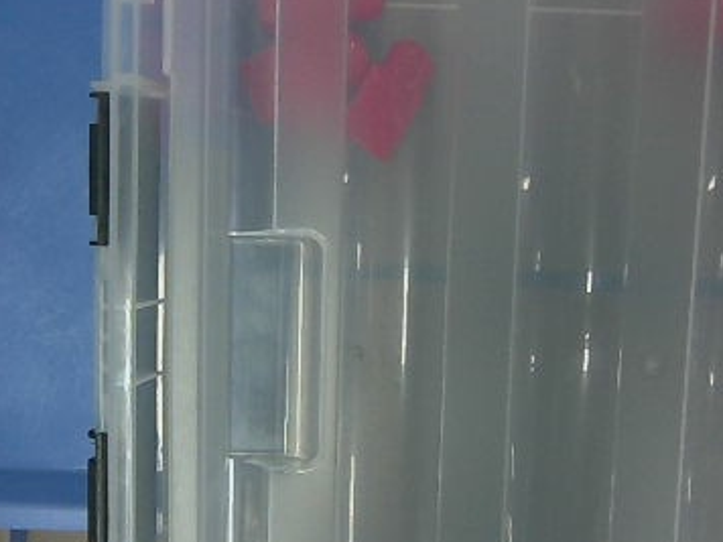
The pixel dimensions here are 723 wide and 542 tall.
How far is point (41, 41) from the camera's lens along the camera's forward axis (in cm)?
48.8

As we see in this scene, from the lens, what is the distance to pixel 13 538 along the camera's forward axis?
0.508 meters

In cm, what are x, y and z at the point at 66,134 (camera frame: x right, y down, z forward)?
(-15.3, -7.0, 49.2)

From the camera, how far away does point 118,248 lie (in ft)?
1.040

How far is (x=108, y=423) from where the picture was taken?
320mm

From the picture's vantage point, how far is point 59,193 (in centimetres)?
49.4

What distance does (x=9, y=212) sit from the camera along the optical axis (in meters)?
0.496

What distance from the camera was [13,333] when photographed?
0.501m

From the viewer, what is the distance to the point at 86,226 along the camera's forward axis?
0.495 metres

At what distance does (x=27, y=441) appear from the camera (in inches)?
19.87
